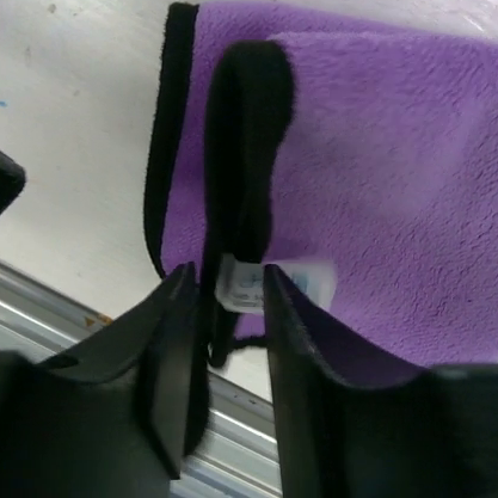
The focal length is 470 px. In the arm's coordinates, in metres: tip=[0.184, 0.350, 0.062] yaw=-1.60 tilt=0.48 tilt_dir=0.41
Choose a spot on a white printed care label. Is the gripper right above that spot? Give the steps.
White printed care label: at (240, 280)
Spot straight below the gripper: (242, 243)
Gap right in the image ~ 0.000 m
Gap up in the image ~ -0.013 m
Image right, in the arm's axes = (cos(yaw), sin(yaw)) = (cos(-1.60), sin(-1.60)) = (-0.029, -1.000)
Image up, in the arm's axes = (-sin(yaw), cos(yaw)) = (1.000, -0.029)
Move = gap right * image right + gap up * image up = 0.000 * (-0.029, -1.000) + (-0.013) * (1.000, -0.029) = (-0.013, 0.000) m
Goal = tip + move = (0.184, 0.350) + (-0.013, 0.000) = (0.171, 0.350) m
Distance to move = sqrt((-0.013)**2 + 0.000**2) = 0.013 m
Lined up (within 0.02 m)? 0.013 < 0.02, so yes
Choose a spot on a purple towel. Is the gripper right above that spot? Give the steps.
Purple towel: at (440, 166)
Spot straight below the gripper: (242, 243)
Gap right in the image ~ 0.064 m
Gap up in the image ~ 0.029 m
Image right, in the arm's axes = (cos(yaw), sin(yaw)) = (cos(-1.60), sin(-1.60)) = (-0.029, -1.000)
Image up, in the arm's axes = (-sin(yaw), cos(yaw)) = (1.000, -0.029)
Move = gap right * image right + gap up * image up = 0.064 * (-0.029, -1.000) + 0.029 * (1.000, -0.029) = (0.027, -0.065) m
Goal = tip + move = (0.184, 0.350) + (0.027, -0.065) = (0.211, 0.285) m
Distance to move = sqrt(0.027**2 + (-0.065)**2) = 0.070 m
Lined up (within 0.02 m)? 0.070 >= 0.02, so no
